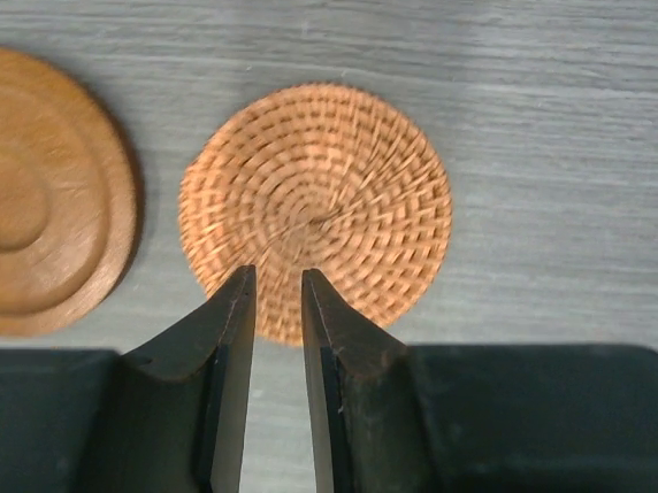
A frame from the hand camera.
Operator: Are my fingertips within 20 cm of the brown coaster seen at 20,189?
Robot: yes
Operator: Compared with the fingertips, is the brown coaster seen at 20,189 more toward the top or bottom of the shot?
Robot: top
